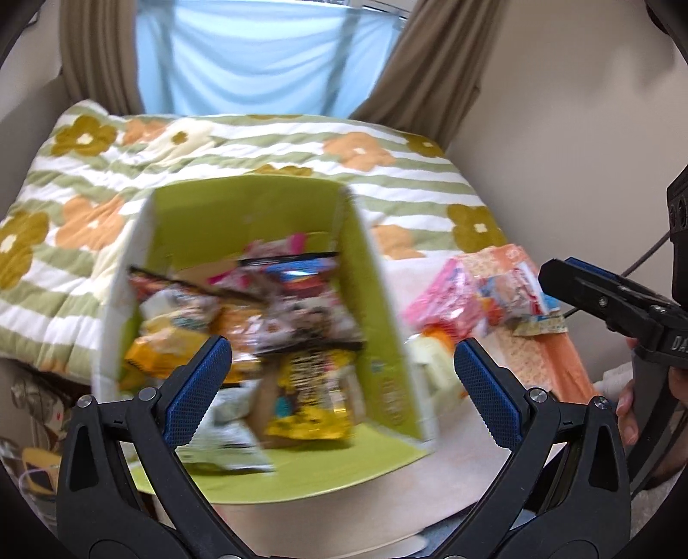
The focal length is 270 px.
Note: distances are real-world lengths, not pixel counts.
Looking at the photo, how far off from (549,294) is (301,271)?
0.698 feet

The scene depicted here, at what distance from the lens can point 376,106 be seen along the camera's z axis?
3.890 ft

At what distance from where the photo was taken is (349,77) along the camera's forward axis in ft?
3.874

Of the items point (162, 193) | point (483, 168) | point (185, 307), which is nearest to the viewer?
point (185, 307)

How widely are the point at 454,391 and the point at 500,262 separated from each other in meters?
0.359

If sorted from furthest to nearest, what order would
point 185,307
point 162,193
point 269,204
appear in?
point 269,204 → point 162,193 → point 185,307

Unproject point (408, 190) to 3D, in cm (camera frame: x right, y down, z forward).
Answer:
(23.0, -26.2, 89.3)

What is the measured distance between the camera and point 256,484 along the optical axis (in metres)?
0.145

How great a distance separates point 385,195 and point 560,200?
0.699 meters

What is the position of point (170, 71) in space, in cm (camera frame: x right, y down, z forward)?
(-87.8, -98.0, 84.5)

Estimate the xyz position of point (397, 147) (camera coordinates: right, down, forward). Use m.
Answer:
(0.242, -0.520, 1.081)

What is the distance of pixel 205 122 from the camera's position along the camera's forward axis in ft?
2.703

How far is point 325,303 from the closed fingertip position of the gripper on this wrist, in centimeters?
11.9

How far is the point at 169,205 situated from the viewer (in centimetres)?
25.9

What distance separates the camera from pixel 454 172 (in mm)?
1069

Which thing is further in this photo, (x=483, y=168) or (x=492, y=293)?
(x=483, y=168)

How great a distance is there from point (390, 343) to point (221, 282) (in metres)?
0.208

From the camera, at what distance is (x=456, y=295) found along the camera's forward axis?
1.105ft

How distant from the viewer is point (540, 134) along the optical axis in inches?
30.20

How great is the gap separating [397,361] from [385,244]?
20.55 inches

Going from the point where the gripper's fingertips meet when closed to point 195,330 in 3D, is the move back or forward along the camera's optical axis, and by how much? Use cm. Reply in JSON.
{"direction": "forward", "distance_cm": 5.7}

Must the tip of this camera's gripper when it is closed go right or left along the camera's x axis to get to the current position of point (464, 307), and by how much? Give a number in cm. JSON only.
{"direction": "right", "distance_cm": 16.1}

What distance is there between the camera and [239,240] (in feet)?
1.104

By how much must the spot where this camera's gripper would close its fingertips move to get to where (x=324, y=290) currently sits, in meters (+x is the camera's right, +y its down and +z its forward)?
(-0.018, -0.010, 0.125)

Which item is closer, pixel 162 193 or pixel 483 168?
pixel 162 193

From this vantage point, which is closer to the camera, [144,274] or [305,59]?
[144,274]

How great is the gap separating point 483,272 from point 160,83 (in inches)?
63.14
